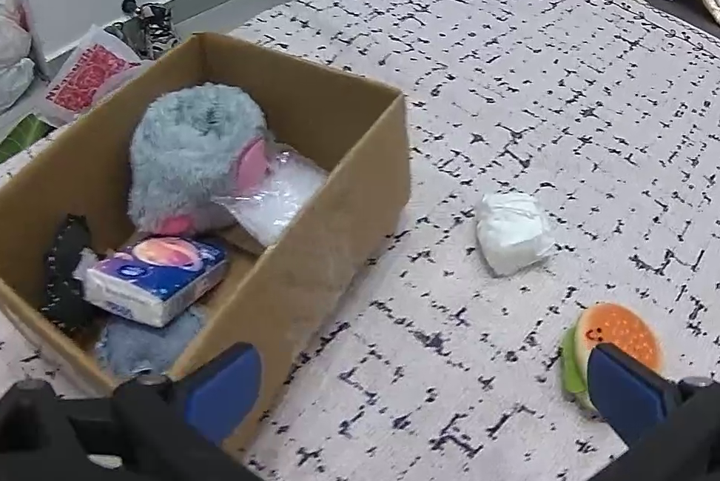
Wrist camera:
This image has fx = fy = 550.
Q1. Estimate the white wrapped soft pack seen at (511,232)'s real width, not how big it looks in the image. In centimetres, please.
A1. 4.4

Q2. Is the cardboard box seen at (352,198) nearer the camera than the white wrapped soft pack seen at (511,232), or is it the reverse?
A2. cardboard box

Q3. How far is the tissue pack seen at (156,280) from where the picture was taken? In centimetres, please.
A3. 24.8

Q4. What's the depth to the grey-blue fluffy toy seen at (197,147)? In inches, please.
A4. 11.0

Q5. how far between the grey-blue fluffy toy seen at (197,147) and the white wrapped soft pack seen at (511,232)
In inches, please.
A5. 7.2

